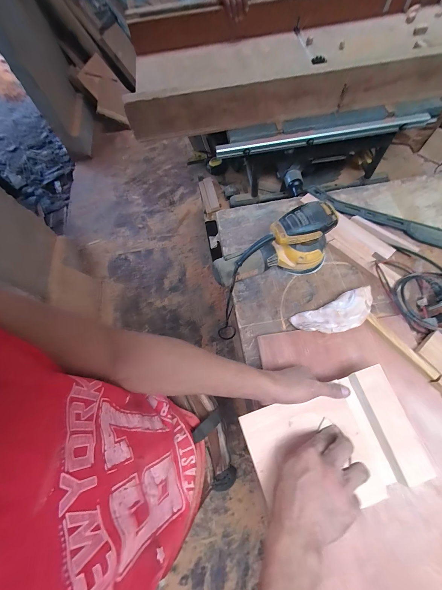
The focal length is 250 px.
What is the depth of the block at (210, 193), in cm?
108.4
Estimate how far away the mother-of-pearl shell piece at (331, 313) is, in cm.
49.8
